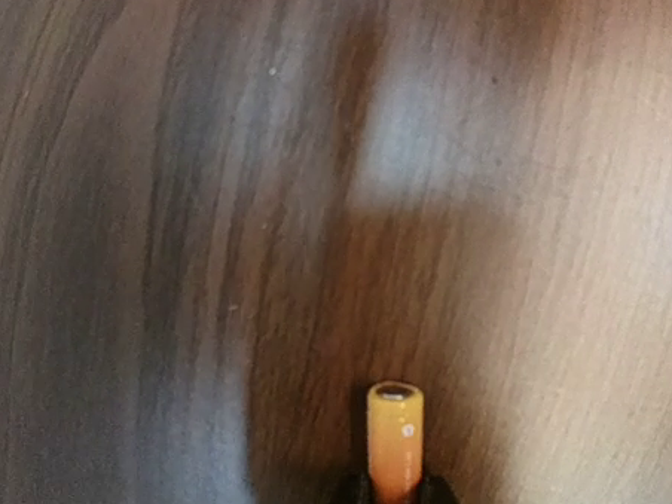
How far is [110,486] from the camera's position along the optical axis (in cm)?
10.5

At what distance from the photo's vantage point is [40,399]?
106 mm

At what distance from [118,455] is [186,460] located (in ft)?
0.060

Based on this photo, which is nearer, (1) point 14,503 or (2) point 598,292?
(2) point 598,292

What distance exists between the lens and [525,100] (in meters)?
0.088

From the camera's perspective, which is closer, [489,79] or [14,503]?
[489,79]

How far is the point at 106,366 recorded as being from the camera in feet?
0.335

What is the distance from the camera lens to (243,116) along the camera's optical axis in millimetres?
95

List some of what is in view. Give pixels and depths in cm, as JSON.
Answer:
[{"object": "orange battery", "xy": [393, 452], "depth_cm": 8.6}]

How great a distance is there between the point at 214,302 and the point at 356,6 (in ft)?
0.212

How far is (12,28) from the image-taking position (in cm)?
10.0

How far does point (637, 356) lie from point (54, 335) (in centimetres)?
12.8

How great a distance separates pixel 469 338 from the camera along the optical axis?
0.093 metres

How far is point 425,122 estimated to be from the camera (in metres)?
0.091

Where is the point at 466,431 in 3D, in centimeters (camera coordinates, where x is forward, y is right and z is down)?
(9.4, 2.6, 3.6)

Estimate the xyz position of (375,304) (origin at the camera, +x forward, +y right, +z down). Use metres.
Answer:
(0.094, 0.007, 0.010)

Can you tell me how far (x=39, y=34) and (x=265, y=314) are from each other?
86mm
